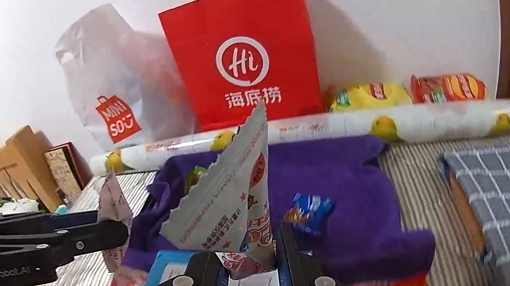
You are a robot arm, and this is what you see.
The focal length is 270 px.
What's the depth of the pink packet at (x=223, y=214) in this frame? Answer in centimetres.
8.2cm.
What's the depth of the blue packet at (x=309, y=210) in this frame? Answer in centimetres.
30.6cm.
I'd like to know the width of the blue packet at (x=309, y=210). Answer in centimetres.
4.4cm.
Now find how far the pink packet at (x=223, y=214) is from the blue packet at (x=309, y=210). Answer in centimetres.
23.9cm.
